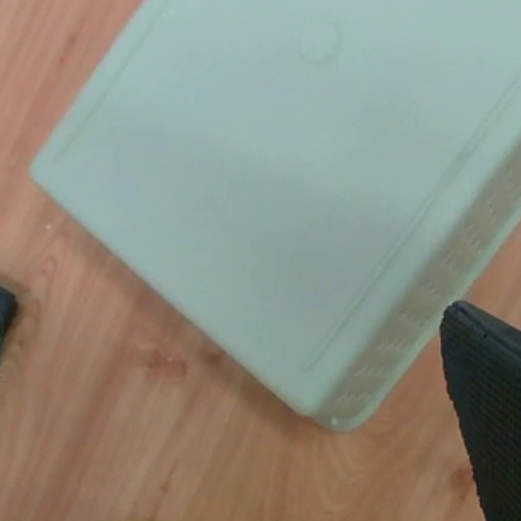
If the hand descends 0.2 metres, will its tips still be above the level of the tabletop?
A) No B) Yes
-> B)
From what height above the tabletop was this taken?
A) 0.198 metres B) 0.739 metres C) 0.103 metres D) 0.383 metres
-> D)
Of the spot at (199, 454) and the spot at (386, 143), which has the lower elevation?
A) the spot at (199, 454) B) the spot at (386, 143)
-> A)
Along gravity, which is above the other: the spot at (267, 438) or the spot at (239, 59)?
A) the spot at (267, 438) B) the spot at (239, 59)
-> B)
